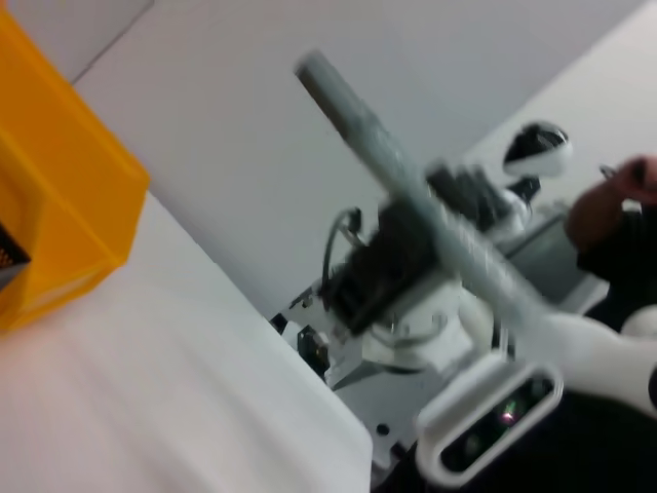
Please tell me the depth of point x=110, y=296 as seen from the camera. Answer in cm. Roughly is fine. 56 cm
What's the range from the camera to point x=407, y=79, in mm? 774 mm
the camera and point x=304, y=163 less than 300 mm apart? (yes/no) No
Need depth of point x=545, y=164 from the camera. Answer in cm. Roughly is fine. 191 cm
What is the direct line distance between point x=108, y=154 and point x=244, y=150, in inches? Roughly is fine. 14 in
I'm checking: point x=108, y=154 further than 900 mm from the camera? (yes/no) No
